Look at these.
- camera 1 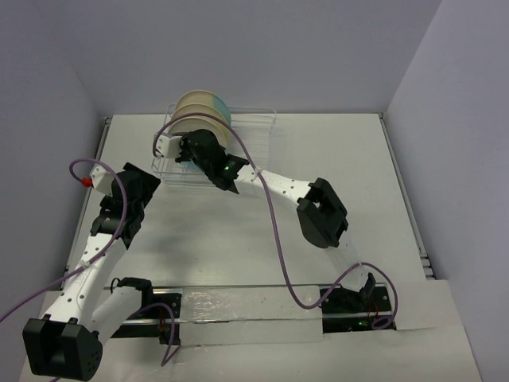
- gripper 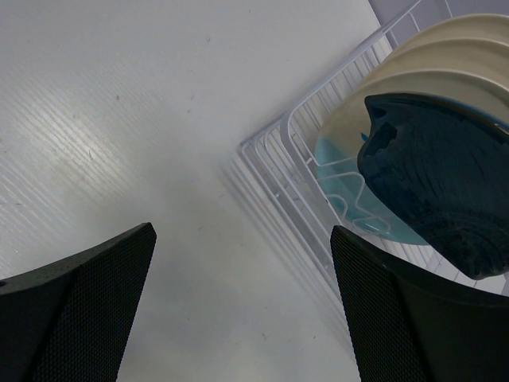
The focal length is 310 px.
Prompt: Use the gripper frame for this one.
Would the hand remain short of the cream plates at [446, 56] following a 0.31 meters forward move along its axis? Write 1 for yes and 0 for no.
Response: 0

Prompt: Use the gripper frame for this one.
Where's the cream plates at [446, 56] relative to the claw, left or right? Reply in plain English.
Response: I'm going with right.

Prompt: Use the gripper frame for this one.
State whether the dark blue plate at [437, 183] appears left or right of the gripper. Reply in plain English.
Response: Looks like right.

